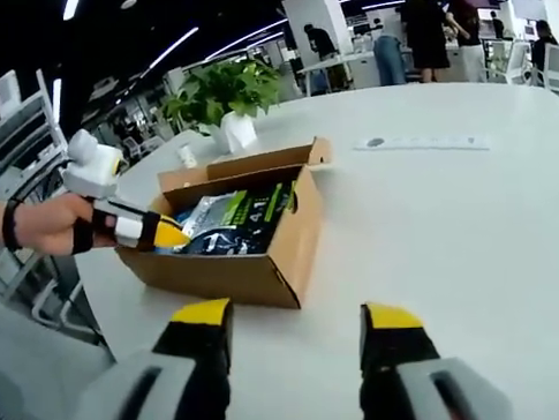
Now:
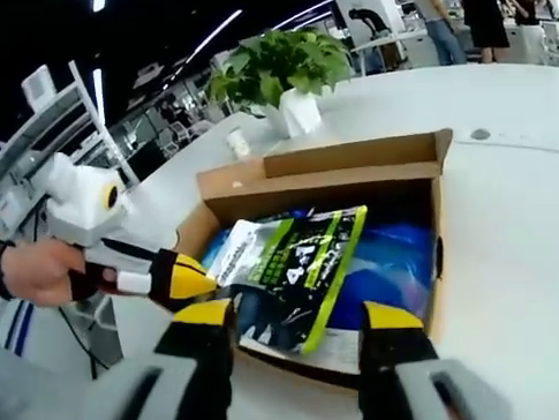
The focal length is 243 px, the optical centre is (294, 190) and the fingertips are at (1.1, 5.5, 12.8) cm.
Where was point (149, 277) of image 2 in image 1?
[141, 224]
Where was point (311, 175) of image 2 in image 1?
[235, 176]
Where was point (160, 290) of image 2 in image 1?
[147, 237]
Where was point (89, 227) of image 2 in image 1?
[102, 184]
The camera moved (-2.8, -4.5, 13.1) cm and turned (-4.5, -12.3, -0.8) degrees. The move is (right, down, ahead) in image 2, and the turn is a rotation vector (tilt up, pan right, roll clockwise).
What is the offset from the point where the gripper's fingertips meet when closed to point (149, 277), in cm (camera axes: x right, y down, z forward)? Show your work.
In image 1: (141, 224)
Lens distortion: too large to triangulate
Depth: about 17.3 cm
Right of the camera: about -12.5 cm
Down from the camera: about 7.5 cm
Offset = (right, down, depth) - fingertips = (-12.5, 7.5, 17.3) - (1.1, 5.5, 12.8) = (-13.6, 2.0, 4.5) cm
Between the fingers? no
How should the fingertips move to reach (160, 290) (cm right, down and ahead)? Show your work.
In image 1: (147, 237)
Lens distortion: significant, but it mostly cancels in the depth
Corrected for the turn = (147, 237) rotated by (4.5, 12.3, 0.8) degrees = (212, 212)
Disparity in y = 212 - 290 = -78 px
Pixels from centre = 212 - 190 = 22 px
Depth = (focal length * move down - pixels from centre * move ahead) / disparity = (243 * (-4.5) - 22 * 13.1) / (-78) = (-1093.5 - 288.2) / (-78) = -1381.7 / (-78) = 17.7 cm
Right of the camera: about -11.7 cm
Down from the camera: about 8.7 cm
Offset = (right, down, depth) - fingertips = (-11.7, 8.7, 17.7) - (1.1, 5.5, 12.8) = (-12.8, 3.2, 4.9) cm
Between the fingers? no
